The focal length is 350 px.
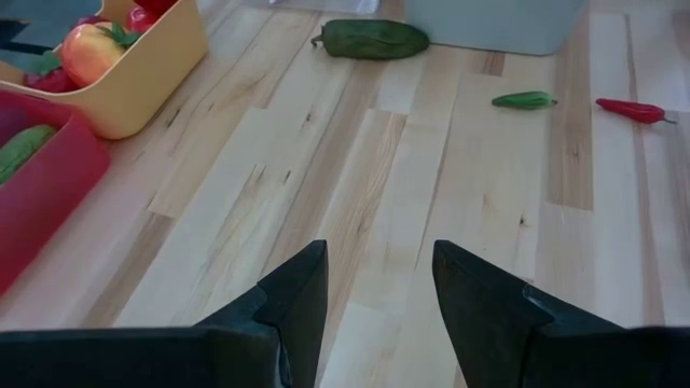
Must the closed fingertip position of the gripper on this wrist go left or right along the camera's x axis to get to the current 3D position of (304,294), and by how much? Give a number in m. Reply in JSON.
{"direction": "left", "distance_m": 0.019}

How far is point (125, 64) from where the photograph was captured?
0.33 meters

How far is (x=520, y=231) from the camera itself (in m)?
0.29

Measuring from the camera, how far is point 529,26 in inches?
14.41

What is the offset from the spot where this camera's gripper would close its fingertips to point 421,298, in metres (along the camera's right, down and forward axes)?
(0.046, 0.058, 0.159)

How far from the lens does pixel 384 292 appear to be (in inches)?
10.75

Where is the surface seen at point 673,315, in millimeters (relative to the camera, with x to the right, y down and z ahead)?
(231, 83, 246)

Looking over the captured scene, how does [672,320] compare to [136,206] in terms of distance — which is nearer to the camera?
[672,320]

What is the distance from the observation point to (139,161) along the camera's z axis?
36.6 cm

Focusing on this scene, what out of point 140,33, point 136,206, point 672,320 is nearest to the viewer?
point 672,320

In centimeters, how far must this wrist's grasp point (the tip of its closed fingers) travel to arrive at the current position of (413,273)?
17.9

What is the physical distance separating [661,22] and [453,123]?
0.29m

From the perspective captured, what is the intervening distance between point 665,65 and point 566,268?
0.914 feet

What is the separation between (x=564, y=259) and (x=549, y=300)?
0.807 feet

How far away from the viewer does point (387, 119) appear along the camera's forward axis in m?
0.36

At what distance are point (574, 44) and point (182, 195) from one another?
46.1 centimetres

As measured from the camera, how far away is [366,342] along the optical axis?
0.26 m

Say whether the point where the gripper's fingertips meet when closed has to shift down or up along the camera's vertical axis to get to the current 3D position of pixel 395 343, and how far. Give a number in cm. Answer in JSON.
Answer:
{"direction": "down", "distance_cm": 8.7}

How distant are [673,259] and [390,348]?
0.747 ft

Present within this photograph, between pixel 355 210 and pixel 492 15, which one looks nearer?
pixel 355 210

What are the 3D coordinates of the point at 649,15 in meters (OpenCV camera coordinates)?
(0.359, -0.218, 0.413)

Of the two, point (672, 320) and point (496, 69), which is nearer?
point (672, 320)

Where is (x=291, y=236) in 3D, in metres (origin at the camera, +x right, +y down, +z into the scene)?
(-0.050, 0.034, 0.305)

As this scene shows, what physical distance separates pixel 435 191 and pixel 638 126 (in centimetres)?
21.1

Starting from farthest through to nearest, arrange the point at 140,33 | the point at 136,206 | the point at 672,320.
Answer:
1. the point at 140,33
2. the point at 136,206
3. the point at 672,320

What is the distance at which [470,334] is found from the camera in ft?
0.26

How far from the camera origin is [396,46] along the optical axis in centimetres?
40.0
